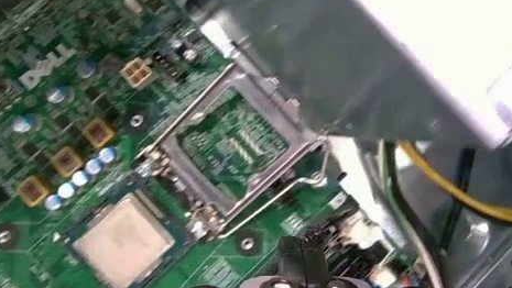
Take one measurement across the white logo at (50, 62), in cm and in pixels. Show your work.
Actual size ≈ 2.6 cm
Edges: (23, 84), (68, 48)
Apparent size = √((68 − 23)² + (84 − 48)²) = 58 px
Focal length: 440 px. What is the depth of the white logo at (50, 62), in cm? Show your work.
Depth = focal length × actual size / apparent size = 440 × 2.6 / 58 = 19.7 cm
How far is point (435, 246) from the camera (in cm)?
20.0
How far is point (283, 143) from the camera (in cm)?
20.3
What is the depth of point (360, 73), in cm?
9.2
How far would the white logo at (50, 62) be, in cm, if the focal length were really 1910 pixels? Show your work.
Depth = focal length × actual size / apparent size = 1910 × 2.6 / 58 = 85.6 cm
